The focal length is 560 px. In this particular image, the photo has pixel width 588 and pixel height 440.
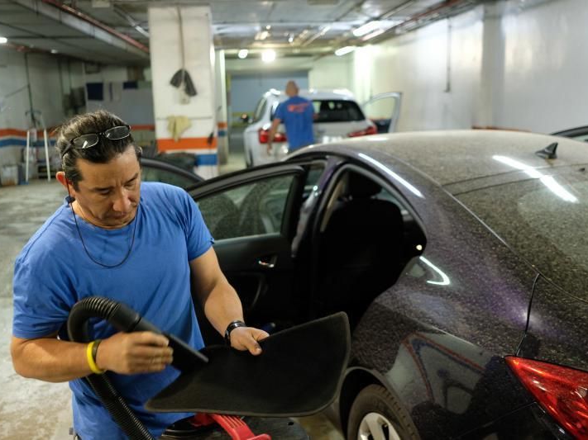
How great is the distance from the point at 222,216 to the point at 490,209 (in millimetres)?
1972

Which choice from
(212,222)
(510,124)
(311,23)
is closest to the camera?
(212,222)

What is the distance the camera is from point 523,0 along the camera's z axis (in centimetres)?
897

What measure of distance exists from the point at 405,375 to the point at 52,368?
1.06 m

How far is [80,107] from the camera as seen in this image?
1853 cm

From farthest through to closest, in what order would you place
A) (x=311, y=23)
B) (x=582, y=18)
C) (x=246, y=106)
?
(x=246, y=106), (x=311, y=23), (x=582, y=18)

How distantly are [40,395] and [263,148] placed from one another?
6.36 metres

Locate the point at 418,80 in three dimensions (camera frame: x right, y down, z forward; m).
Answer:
(2.98, -3.34, 13.43)

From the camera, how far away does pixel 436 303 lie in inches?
71.0

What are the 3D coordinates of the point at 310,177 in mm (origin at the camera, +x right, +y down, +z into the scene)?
(163, -416, 5547)

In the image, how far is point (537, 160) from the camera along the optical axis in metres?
2.27

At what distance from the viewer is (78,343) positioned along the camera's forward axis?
1.39m

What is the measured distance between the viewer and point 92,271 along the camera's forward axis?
1.46 m

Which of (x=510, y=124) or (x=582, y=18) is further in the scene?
(x=510, y=124)

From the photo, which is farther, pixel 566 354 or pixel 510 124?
pixel 510 124

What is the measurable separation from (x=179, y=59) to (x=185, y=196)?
760 cm

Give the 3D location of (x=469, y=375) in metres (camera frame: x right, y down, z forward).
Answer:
(0.50, 0.44, 1.59)

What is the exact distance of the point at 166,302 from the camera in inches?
63.0

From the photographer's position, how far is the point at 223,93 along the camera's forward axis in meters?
15.7

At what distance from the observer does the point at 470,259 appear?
1801 mm

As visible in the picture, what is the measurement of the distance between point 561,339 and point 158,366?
1.01 m

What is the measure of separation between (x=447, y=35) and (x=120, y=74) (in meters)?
11.4

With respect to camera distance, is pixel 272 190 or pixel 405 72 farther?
pixel 405 72
